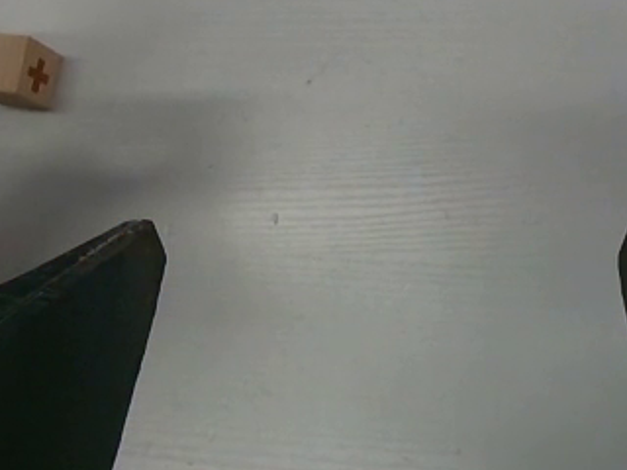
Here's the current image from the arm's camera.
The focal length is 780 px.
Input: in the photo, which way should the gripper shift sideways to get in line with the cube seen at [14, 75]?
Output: left
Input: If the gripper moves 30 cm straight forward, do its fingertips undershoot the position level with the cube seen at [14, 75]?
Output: no
